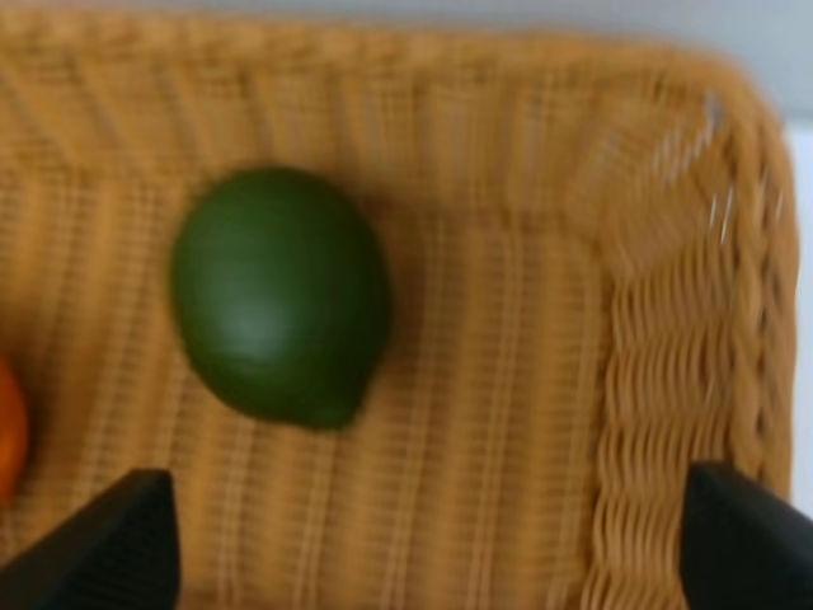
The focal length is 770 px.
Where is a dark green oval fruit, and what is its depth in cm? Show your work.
Pixel: (281, 282)
Endpoints: (258, 416), (303, 172)
Apparent size = √((303 - 258)² + (416 - 172)²) = 248 px
Physical size ≈ 6.9 cm
Distance = focal length · physical size / apparent size = 770 · 6.9 / 248 = 21.4 cm
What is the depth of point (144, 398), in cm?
25.3
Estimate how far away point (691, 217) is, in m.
0.202
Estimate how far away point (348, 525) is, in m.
0.241
